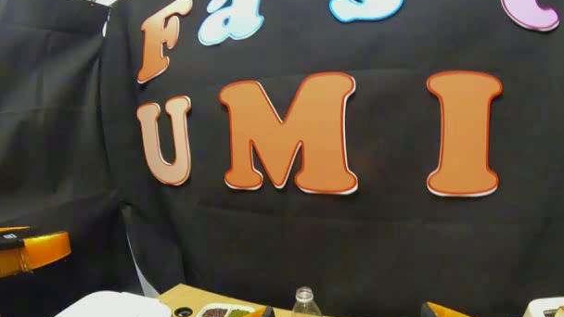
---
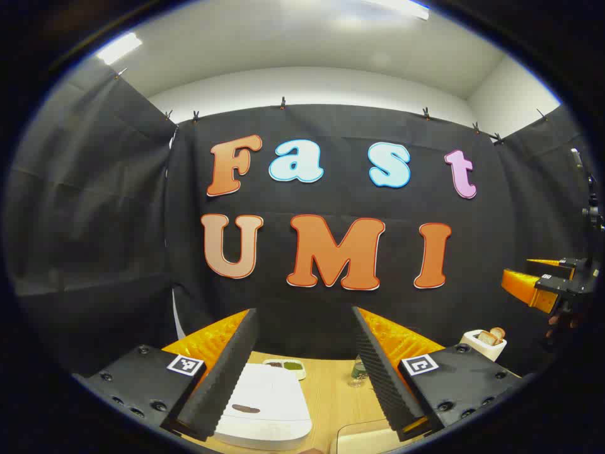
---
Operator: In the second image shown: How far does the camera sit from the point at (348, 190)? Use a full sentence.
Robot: The point at (348, 190) sits 0.788 meters from the camera.
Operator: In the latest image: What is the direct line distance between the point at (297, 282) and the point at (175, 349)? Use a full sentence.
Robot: The Euclidean distance from the point at (297, 282) to the point at (175, 349) measures 0.746 meters.
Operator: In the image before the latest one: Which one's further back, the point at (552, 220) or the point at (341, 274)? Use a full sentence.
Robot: When the point at (552, 220) and the point at (341, 274) are compared by camera distance, the farther is the point at (341, 274).
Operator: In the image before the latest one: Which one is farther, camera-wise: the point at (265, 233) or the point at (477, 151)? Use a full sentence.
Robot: Between the point at (265, 233) and the point at (477, 151), the one lying at greater depth is the point at (265, 233).
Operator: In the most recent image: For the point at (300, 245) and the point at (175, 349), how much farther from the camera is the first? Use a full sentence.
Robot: From the camera, the point at (300, 245) is more distant than the point at (175, 349) by 0.733 meters.
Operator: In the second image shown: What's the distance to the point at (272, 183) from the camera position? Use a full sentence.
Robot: The distance between the camera and the point at (272, 183) comes out to 0.872 meters.
